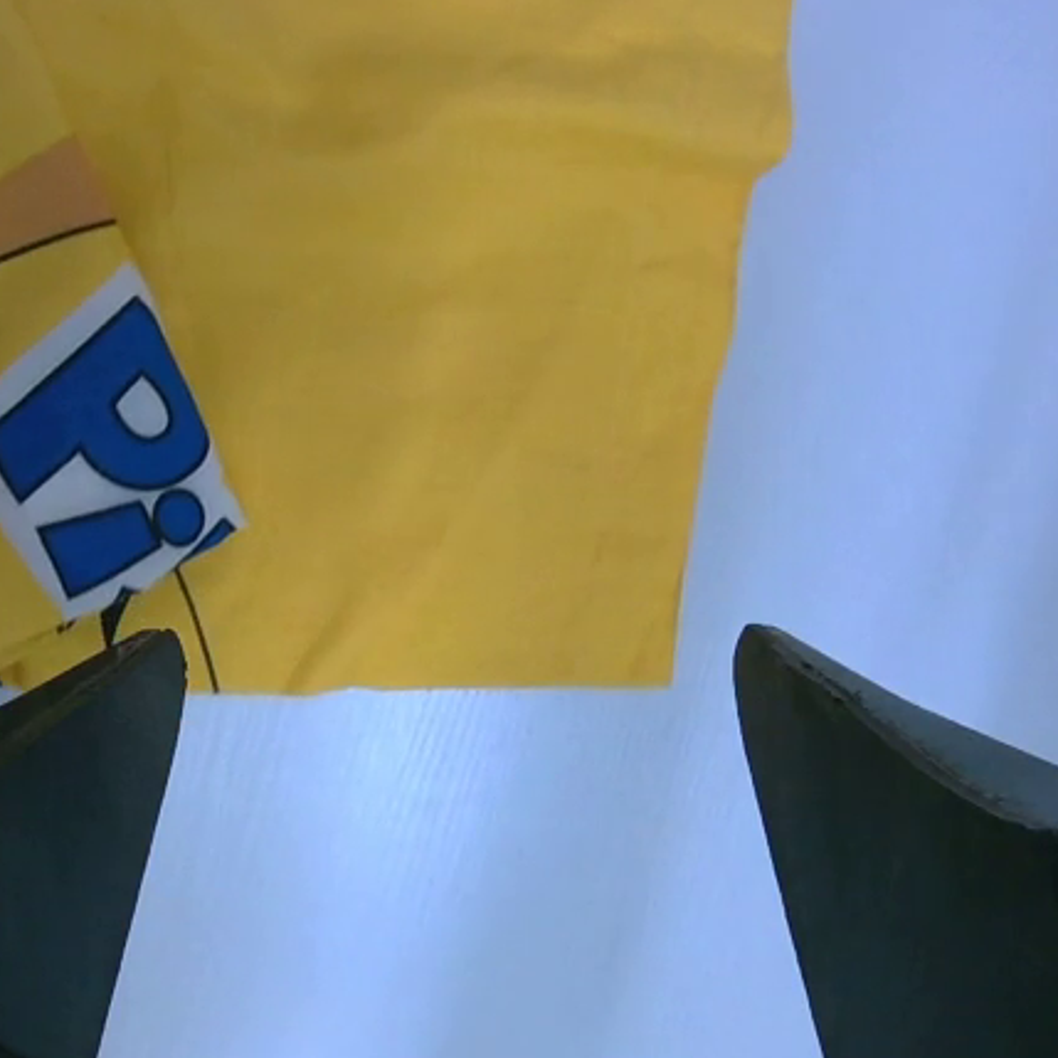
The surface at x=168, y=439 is 1.8 cm above the table.
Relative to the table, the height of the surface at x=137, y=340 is 2.1 cm.
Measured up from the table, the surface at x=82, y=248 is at 2.4 cm.
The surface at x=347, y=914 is 0.0 cm above the table.
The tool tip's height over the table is 18.3 cm.
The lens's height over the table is 31.7 cm.
